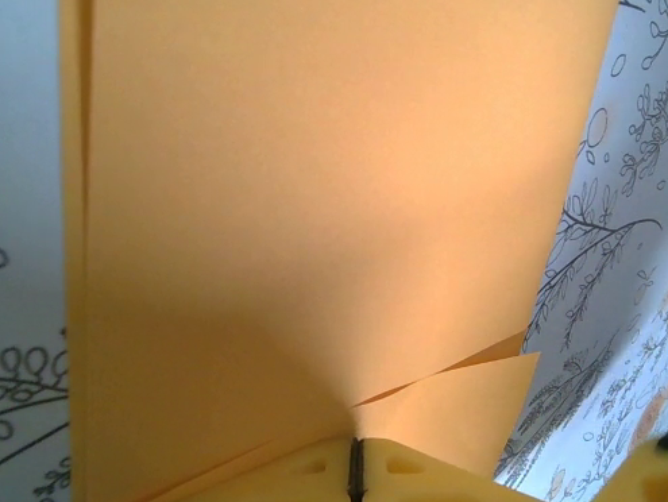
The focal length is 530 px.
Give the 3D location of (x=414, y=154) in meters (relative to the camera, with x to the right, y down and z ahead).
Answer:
(0.012, -0.015, 0.080)

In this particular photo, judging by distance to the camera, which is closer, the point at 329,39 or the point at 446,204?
the point at 329,39

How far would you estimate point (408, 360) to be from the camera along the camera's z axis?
9.6 cm

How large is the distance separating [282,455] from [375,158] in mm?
48

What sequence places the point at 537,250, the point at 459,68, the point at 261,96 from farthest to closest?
the point at 537,250, the point at 459,68, the point at 261,96

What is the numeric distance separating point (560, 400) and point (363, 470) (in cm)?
11.0

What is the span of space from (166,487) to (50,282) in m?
0.033

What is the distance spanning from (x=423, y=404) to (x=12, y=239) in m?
0.080

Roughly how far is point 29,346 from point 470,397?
0.093m

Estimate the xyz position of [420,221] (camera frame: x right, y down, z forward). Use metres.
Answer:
(0.014, -0.005, 0.086)

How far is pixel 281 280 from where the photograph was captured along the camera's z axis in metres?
0.070

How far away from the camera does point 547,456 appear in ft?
0.558

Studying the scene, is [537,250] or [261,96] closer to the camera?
[261,96]

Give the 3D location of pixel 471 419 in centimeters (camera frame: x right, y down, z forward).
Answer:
(3.2, 4.0, 12.1)

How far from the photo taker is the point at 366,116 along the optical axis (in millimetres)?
71

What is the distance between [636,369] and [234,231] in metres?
0.208

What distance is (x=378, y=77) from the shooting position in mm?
71

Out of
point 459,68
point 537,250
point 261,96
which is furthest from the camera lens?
point 537,250

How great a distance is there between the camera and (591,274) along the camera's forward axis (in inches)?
5.70

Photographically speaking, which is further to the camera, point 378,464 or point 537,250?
point 537,250

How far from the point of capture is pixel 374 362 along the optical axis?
3.52 inches

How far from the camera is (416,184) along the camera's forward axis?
8.3cm

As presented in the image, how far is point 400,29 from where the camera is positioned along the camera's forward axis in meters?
0.071
